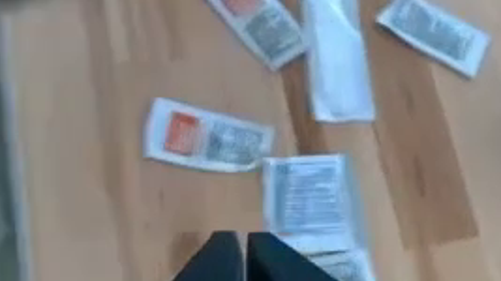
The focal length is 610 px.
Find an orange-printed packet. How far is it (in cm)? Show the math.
Pixel: (199, 139)
Edge pixels: (145, 125), (267, 153)
Apparent size = √((267 - 145)² + (153 - 125)²) = 125 px
Actual size ≈ 6.4 cm
Depth = focal length · actual size / apparent size = 610 · 6.4 / 125 = 31.2 cm
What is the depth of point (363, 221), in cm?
30.8
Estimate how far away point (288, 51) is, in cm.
33.1
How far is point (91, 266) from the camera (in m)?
0.283
